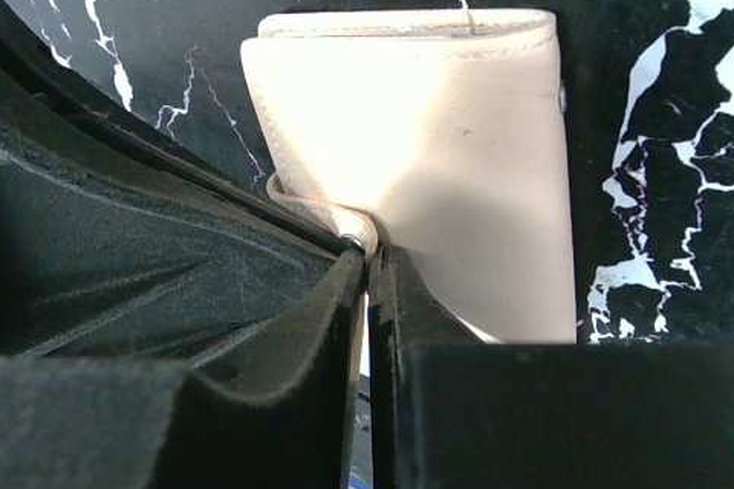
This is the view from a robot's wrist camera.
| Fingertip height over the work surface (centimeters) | 2 |
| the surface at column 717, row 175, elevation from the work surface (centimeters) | 0 |
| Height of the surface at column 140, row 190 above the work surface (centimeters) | 6 |
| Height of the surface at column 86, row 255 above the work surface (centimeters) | 7 |
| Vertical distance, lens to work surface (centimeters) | 11 |
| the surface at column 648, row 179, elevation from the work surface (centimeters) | 0 |
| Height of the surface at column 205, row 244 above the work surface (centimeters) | 5 |
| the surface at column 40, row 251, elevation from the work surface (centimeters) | 7 |
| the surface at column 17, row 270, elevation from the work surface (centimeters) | 8 |
